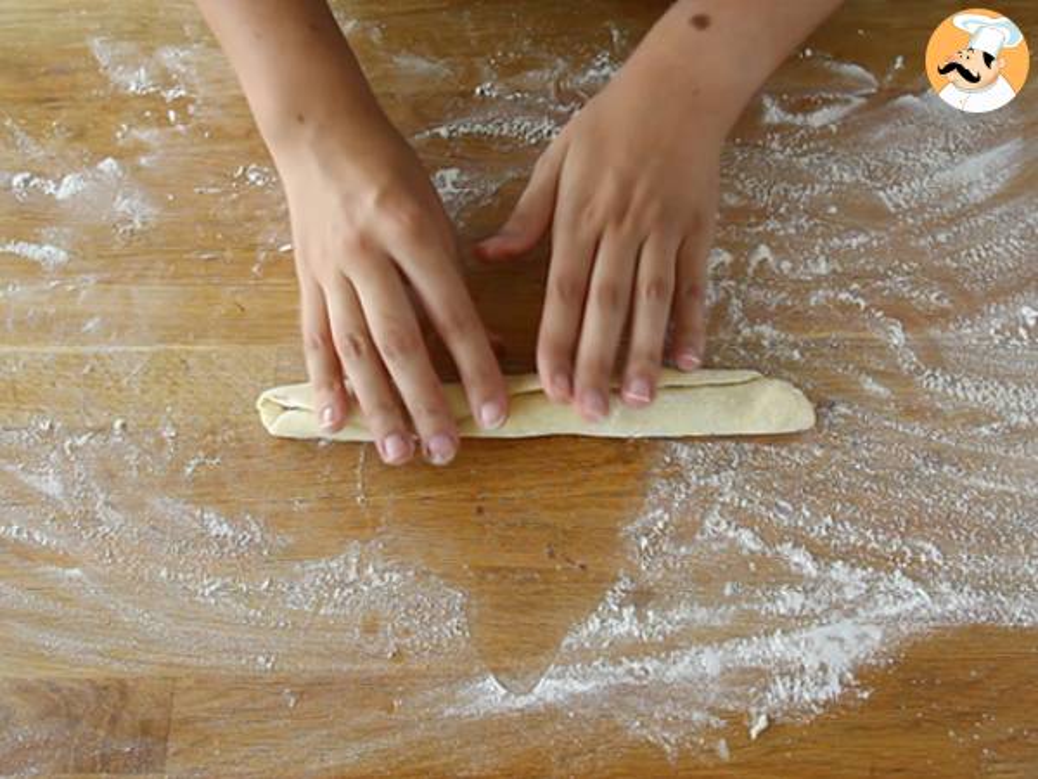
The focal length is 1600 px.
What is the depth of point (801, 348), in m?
0.823
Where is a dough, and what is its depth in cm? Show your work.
Position in the image: (547, 418)
Endpoints: (262, 418), (812, 407)
Span in pixels = sqrt((812 - 262)^2 + (418 - 407)^2) = 550 px
Actual span ≈ 27.5 cm
Distance from the camera = focal length * actual span / span in pixels = 1600 * 27.5 / 550 = 80.0 cm
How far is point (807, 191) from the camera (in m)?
0.857
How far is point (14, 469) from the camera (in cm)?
81.7
